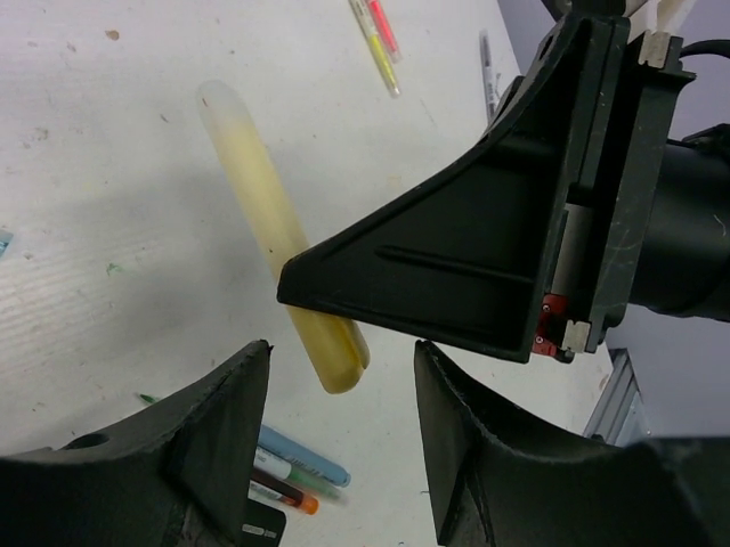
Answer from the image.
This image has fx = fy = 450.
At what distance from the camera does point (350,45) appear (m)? 0.37
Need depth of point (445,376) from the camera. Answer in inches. 4
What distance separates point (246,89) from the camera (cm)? 29
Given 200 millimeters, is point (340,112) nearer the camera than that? Nope.
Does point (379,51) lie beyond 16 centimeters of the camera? Yep.
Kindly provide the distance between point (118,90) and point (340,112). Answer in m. 0.16
